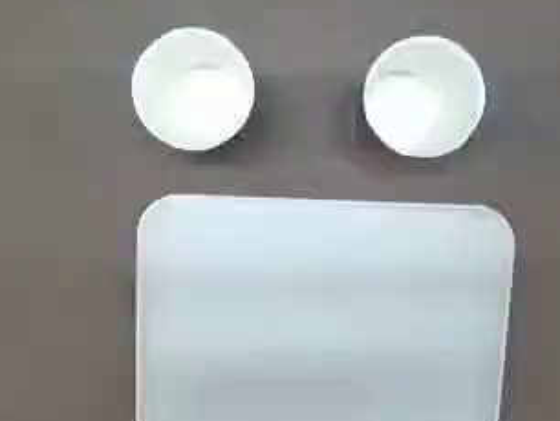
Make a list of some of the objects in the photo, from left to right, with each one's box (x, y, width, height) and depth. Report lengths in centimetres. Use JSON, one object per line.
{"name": "white cup", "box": [132, 27, 122, 125], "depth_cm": 53.8}
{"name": "white cup", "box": [362, 37, 123, 120], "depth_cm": 55.3}

